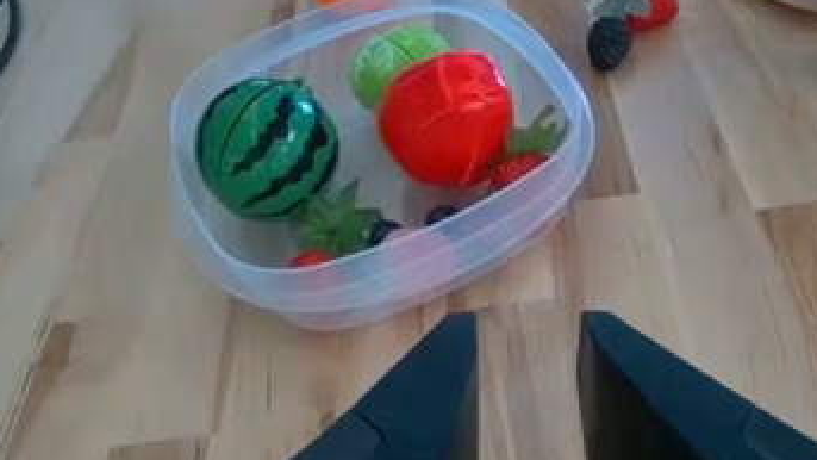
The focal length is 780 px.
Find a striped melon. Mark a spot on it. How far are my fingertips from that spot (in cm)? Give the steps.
Where the fingertips would meet: at (542, 346), depth ≈ 10.9 cm
Striped melon: at (267, 137), depth ≈ 30.4 cm
Ahead = object depth − fingertip depth = 30.4 − 10.9 = 19.5 cm
Right of the fingertips ≈ -8.9 cm
Down from the fingertips ≈ -4.9 cm
Distance = √(ahead² + right² + down²) = √(19.5² + (-8.9)² + (-4.9)²) = 22.0 cm
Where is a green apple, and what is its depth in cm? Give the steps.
Location: (410, 44)
Edges: (352, 89), (429, 28)
Apparent size = √((429 − 352)² + (89 − 28)²) = 98 px
Physical size ≈ 4.6 cm
Depth = focal length × physical size / apparent size = 780 × 4.6 / 98 = 36.6 cm
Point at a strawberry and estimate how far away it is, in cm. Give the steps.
Location: (532, 141)
Edges: (492, 173), (556, 125)
Apparent size = √((556 − 492)² + (173 − 125)²) = 80 px
Physical size ≈ 3.3 cm
Depth = focal length × physical size / apparent size = 780 × 3.3 / 80 = 32.2 cm
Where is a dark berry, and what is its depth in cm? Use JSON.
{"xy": [610, 34], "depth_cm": 38.5}
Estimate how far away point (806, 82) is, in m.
0.365
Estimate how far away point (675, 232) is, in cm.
31.5
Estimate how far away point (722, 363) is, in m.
0.272
